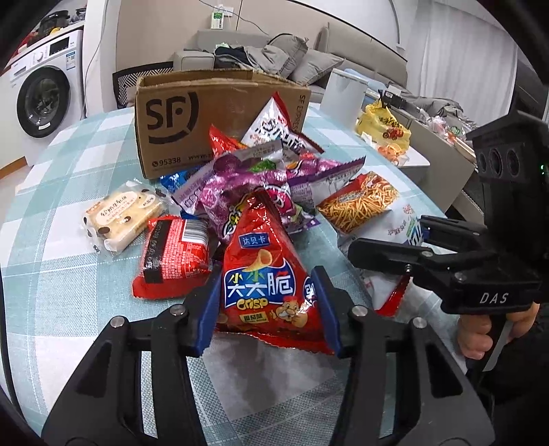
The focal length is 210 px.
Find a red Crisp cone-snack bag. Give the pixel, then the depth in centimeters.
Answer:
[264, 274], 10.5 centimeters

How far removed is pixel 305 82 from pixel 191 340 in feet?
7.174

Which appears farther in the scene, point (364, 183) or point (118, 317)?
point (364, 183)

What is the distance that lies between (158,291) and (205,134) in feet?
0.651

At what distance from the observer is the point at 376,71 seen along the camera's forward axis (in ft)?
7.965

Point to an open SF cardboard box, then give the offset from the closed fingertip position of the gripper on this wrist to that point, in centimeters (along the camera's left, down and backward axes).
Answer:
(192, 117), offset (9.3, -15.5, -9.7)

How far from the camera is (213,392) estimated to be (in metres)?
0.115

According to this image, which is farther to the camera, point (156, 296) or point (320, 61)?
point (320, 61)

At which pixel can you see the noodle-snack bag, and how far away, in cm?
(364, 206), 13.6 cm

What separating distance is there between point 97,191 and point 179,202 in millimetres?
184

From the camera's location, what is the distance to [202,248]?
174 mm

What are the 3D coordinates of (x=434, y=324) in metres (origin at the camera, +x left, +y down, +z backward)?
(-0.212, 0.139, -0.179)

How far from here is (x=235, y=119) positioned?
25.8 cm

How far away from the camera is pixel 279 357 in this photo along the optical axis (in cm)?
14.6

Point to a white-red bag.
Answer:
(275, 130)

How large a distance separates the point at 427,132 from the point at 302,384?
1505 mm

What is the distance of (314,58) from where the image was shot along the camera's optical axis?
5.329ft

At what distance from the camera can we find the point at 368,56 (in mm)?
2196

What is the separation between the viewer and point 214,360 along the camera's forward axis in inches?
5.31

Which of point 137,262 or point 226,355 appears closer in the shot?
point 226,355

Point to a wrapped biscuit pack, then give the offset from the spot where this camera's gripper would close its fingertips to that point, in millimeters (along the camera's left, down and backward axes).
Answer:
(124,220), offset (157, -30, -61)

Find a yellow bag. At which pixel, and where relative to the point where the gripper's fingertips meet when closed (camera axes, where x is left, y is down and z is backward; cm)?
[384,127], offset (-57.2, -46.8, -73.2)

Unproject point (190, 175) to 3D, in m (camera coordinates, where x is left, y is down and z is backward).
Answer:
(0.094, -0.048, -0.239)
